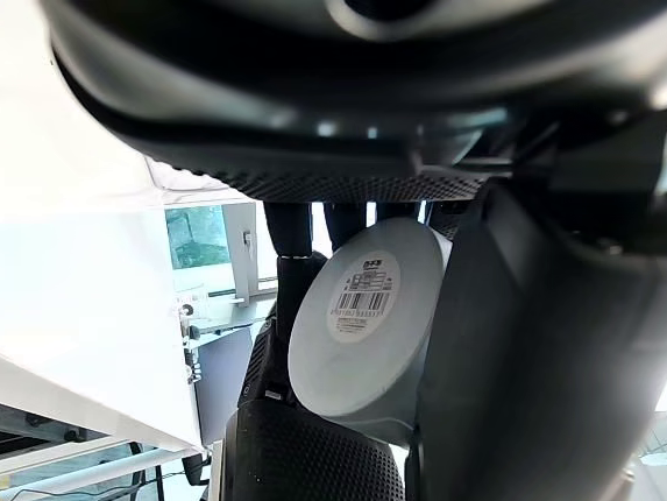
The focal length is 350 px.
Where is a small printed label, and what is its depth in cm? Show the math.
Position in the image: (364, 296)
Edge pixels: (342, 341), (386, 251)
Size in pixels = sqrt((386 - 342)^2 + (341 - 251)^2) = 100 px
True size: about 2.8 cm
Depth = focal length * true size / size in pixels = 350 * 2.8 / 100 = 9.8 cm
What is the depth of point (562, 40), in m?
0.037
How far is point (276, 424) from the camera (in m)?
0.143
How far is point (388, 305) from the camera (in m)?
0.089
